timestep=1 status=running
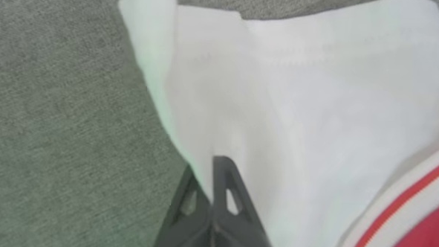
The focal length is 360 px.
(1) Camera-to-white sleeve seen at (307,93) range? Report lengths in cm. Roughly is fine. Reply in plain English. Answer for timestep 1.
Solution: Approximately 14 centimeters.
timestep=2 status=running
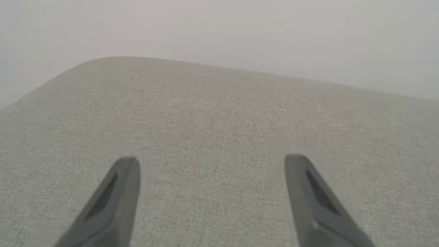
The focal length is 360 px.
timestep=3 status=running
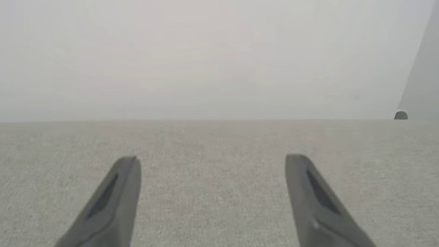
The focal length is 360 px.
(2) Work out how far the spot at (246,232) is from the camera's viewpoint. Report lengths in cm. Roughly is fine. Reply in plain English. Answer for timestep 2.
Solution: It's 26 centimeters away.
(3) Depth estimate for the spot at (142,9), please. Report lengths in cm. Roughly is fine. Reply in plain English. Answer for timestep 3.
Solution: It's roughly 59 centimeters from the lens.
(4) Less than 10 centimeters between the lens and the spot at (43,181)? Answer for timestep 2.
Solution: no
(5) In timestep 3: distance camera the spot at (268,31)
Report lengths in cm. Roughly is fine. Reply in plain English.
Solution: The spot at (268,31) sits about 64 centimeters away.
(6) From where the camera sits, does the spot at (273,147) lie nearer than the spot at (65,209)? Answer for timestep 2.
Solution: no
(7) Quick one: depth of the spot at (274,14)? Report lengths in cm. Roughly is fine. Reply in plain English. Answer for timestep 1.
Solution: It's about 14 centimeters away.
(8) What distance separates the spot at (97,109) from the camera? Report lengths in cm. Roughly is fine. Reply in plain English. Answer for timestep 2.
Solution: I'd estimate 41 centimeters.
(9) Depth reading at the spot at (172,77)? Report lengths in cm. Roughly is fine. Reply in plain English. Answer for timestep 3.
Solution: About 65 centimeters.
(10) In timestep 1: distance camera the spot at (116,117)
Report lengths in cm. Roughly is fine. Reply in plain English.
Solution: The depth is 13 centimeters.
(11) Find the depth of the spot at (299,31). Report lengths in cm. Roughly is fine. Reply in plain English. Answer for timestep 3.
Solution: Depth: 65 centimeters.
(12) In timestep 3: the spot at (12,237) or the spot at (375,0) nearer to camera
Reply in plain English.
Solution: It's the spot at (12,237).
